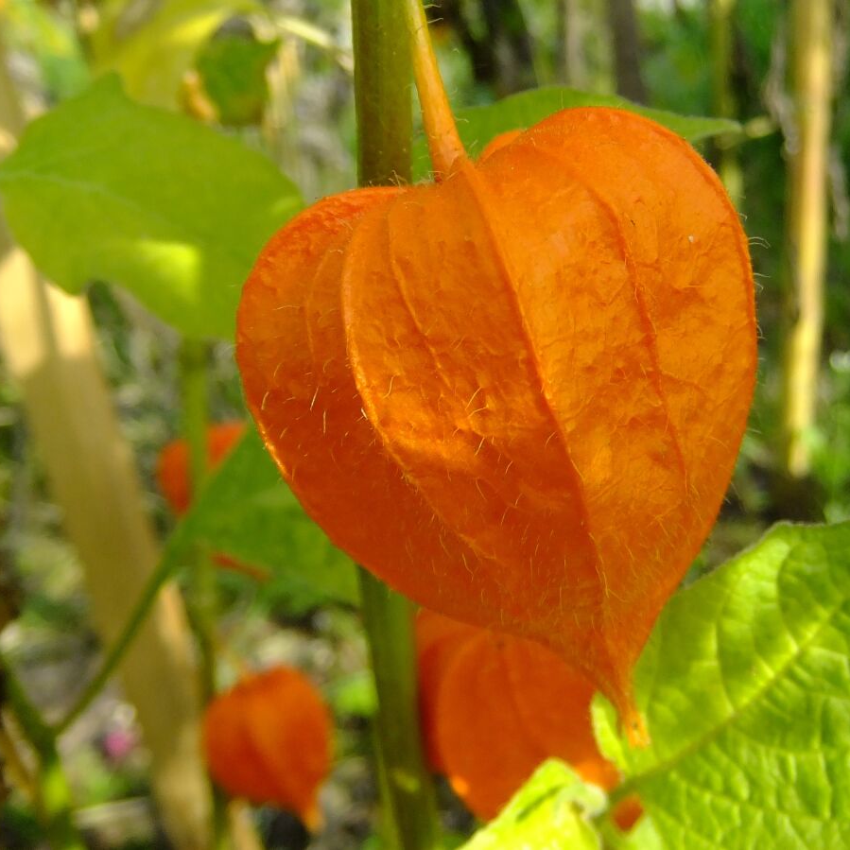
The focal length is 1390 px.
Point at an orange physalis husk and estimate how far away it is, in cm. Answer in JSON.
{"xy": [500, 711], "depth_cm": 18.7}
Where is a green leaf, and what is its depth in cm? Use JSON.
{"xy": [554, 101], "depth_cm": 18.2}
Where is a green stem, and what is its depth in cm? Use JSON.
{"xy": [199, 478], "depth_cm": 29.2}
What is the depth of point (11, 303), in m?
0.329
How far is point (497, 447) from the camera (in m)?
0.140
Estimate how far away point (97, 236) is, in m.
0.195
